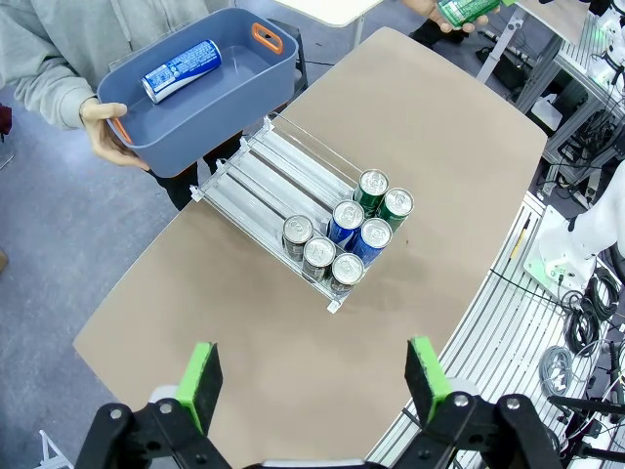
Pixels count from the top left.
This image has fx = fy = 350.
**Who is nearer to the camera, the spot at <562, 244> or the spot at <526, 90>? Answer in JSON.**
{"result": "spot at <562, 244>"}

**which of the spot at <296, 343> and the spot at <611, 276> does the camera see from farther away
Answer in JSON.**
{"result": "spot at <611, 276>"}

**For this photo, is the spot at <136, 80> or the spot at <93, 308> closer to the camera? Answer in JSON.**
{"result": "spot at <136, 80>"}

**For this image, is the spot at <433, 306> less than 0.28 metres away from the camera? Answer in JSON.**
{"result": false}

**The spot at <296, 343> and the spot at <433, 306>: distance in m? Answer in JSON.**
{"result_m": 0.280}

